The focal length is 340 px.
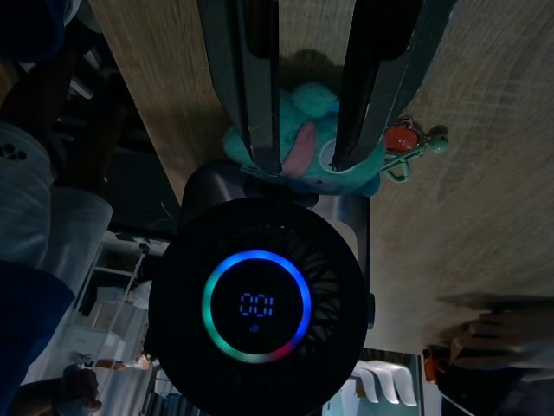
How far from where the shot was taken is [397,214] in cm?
33.0

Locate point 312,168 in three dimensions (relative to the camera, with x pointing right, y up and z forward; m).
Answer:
(0.021, 0.027, 0.212)

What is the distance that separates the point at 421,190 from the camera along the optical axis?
289 millimetres

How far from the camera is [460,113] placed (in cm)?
21.2

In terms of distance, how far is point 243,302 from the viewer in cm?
23.2

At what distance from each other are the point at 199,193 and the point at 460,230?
25.4cm

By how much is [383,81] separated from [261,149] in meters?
0.035

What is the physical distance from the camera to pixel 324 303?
0.223 m

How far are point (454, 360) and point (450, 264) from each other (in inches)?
8.73

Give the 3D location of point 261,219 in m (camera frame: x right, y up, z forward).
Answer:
(-0.010, -0.004, 0.232)

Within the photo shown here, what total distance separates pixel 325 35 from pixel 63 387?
990mm

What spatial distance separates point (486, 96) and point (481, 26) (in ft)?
0.154

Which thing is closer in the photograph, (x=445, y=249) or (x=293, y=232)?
(x=293, y=232)

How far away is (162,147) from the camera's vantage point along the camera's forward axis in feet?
0.921

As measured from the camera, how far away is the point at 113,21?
18.7 centimetres

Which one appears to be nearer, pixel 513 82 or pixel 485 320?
pixel 513 82

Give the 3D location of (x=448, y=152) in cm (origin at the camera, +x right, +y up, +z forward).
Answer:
(12.1, 4.3, 24.4)

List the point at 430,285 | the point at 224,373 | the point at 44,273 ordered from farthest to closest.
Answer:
the point at 44,273 > the point at 430,285 > the point at 224,373

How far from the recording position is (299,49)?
18.4 centimetres

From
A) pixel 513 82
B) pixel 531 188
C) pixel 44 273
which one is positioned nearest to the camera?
pixel 513 82

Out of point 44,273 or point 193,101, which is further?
point 44,273

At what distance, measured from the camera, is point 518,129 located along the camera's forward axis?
217 millimetres

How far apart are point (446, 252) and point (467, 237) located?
0.136 ft
